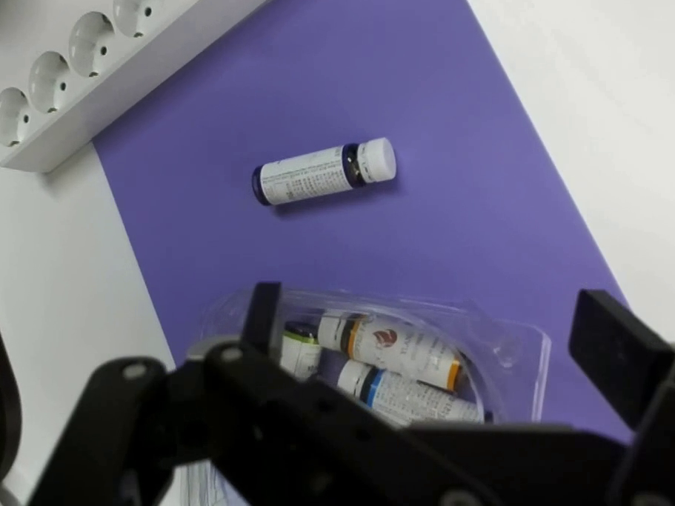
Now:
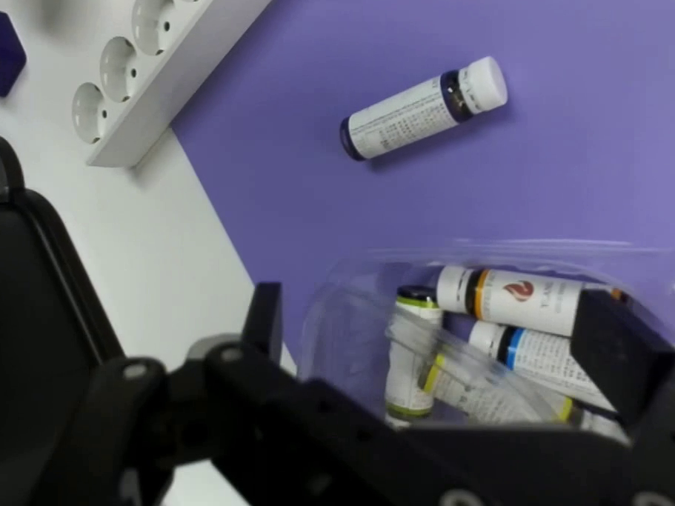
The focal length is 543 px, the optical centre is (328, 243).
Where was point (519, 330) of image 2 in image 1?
[381, 370]
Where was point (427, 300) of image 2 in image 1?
[309, 336]
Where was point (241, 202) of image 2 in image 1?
[151, 224]
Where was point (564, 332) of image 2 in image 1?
[417, 376]
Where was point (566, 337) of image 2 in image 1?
[417, 381]
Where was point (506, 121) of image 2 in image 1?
[392, 193]
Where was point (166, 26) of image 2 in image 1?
[103, 50]
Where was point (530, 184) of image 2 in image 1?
[406, 249]
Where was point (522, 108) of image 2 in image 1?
[406, 184]
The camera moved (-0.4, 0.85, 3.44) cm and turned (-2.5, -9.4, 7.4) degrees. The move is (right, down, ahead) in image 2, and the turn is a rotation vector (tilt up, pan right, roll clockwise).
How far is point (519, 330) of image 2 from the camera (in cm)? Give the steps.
Match in image 1: (381, 370)
Lens distortion: small
With the camera's turn undone = (381, 370) rotated by (2.5, 9.4, -7.4) degrees = (487, 335)
Parallax in x = 487 − 519 = -32 px
Pixels from centre = 487 − 328 = 159 px
Depth = (focal length × move right − pixels from centre × move ahead) ÷ parallax = (543 × (-0.4) − 159 × 3.44) ÷ (-32) = (-217.2 − 546.96) ÷ (-32) = -764.16 ÷ (-32) = 23.9 cm
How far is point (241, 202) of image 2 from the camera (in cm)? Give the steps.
Match in image 1: (151, 224)
Lens distortion: small
With the camera's turn undone = (151, 224) rotated by (2.5, 9.4, -7.4) degrees = (243, 218)
Parallax in y = 218 − 202 = 16 px
Pixels from centre = 218 − 243 = -25 px
Depth = (focal length × move down − pixels from centre × move ahead) ÷ parallax = (543 × 0.85 − (-25) × 3.44) ÷ 16 = (461.55 − (-86)) ÷ 16 = 547.55 ÷ 16 = 34.2 cm
